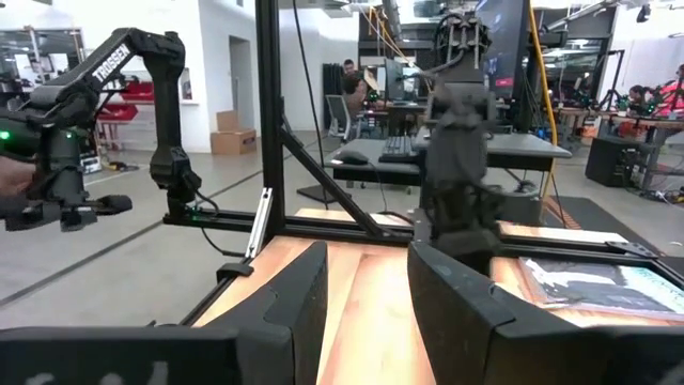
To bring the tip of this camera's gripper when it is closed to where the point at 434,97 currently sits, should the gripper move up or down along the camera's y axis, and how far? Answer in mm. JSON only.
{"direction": "up", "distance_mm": 140}

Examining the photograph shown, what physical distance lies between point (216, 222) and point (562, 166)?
5.55 m

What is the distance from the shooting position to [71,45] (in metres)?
4.34

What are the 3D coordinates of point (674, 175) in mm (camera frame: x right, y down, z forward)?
(3705, -203, 3764)

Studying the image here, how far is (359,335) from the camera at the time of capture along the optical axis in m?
0.47

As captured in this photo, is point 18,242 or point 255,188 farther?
point 255,188

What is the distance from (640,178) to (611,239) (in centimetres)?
418.0

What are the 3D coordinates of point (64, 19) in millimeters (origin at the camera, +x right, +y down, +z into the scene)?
(-3627, -2314, 4535)

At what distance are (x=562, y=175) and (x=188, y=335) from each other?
17.586 ft

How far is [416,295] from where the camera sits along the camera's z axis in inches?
3.73

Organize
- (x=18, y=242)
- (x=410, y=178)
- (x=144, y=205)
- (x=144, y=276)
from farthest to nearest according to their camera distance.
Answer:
(x=144, y=205) > (x=18, y=242) > (x=144, y=276) > (x=410, y=178)

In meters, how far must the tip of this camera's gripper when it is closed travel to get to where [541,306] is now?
0.53

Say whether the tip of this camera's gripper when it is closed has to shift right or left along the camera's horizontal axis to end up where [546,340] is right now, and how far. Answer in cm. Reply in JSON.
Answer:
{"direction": "right", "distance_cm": 1.8}

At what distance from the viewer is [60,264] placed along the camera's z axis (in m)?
2.31

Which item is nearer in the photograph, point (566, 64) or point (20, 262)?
point (20, 262)

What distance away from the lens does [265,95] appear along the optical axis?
0.67 metres

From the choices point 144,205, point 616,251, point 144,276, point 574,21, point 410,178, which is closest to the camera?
point 616,251

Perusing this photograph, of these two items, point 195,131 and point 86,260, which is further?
point 195,131

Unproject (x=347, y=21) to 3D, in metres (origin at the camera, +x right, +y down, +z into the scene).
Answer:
(0.141, -2.545, 5.081)

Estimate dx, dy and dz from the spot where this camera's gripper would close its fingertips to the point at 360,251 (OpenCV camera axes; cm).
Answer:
(3.4, 9.7, 58.9)

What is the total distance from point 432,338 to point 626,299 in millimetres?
636

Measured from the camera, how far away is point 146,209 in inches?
129.68

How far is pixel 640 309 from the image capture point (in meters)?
0.51

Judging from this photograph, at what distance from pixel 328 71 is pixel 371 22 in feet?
3.00

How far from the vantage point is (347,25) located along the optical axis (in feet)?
16.69

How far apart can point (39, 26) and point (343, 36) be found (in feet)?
13.29

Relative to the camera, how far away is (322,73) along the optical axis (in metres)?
5.32
